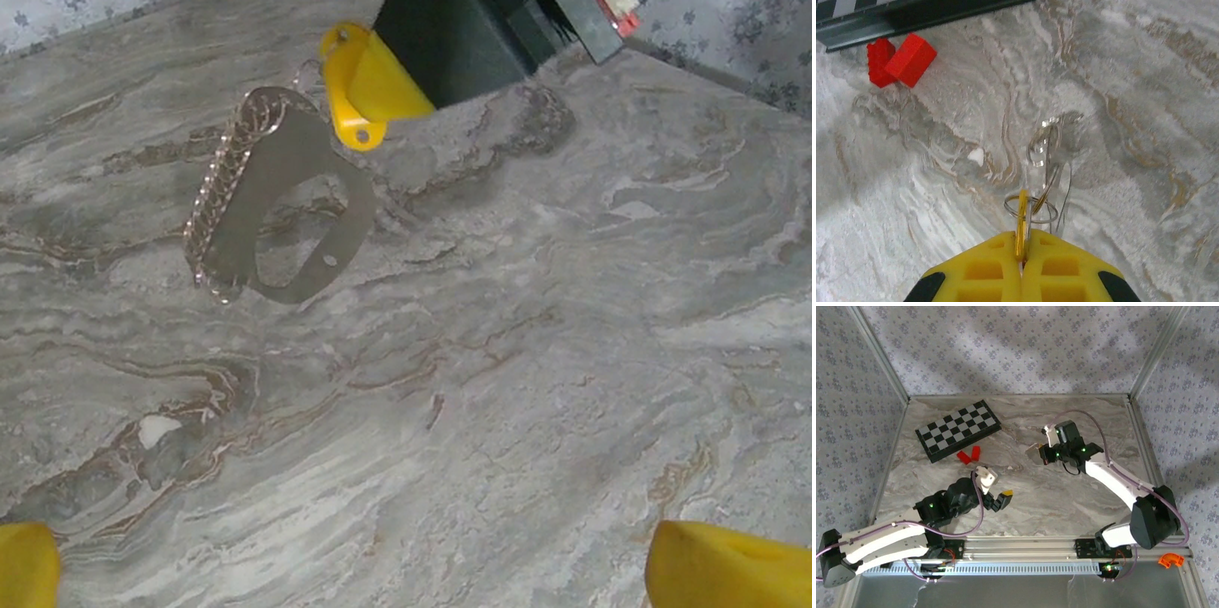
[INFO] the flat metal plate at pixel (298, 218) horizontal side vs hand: left
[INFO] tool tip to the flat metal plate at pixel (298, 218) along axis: 13.2 inches
